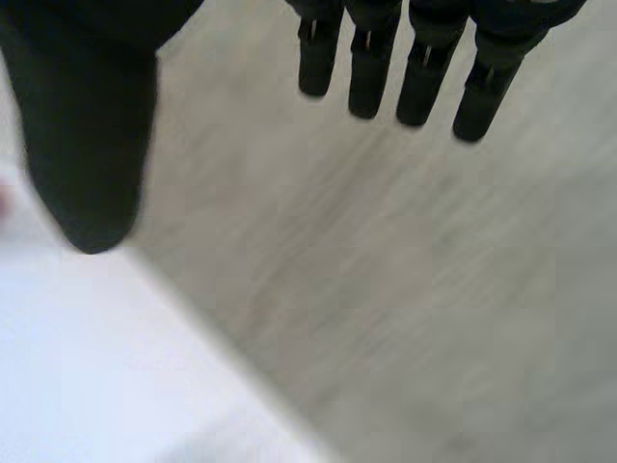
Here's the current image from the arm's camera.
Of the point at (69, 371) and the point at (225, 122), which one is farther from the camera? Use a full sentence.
Out of the point at (225, 122) and the point at (69, 371), the one further from the camera is the point at (225, 122).
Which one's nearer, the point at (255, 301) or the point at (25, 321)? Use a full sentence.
Between the point at (255, 301) and the point at (25, 321), the one closer to the camera is the point at (25, 321).
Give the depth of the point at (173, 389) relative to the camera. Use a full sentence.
Looking through the camera, the point at (173, 389) is about 533 mm away.
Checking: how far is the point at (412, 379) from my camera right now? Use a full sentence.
Relative to the camera, the point at (412, 379) sits at a depth of 582 mm.
